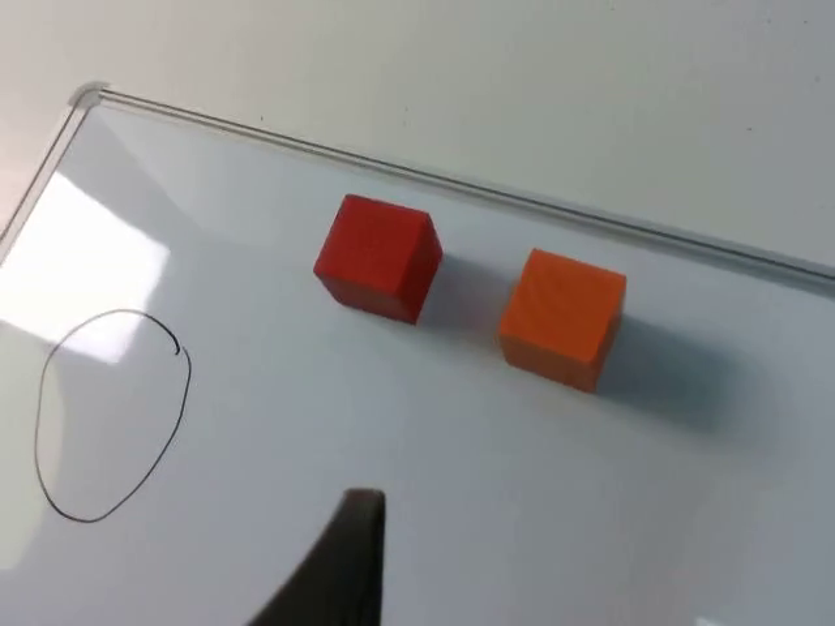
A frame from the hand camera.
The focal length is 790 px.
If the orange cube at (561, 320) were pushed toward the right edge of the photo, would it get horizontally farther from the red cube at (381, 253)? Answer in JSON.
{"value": "yes"}
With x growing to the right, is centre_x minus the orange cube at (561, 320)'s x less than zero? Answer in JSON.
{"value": "yes"}
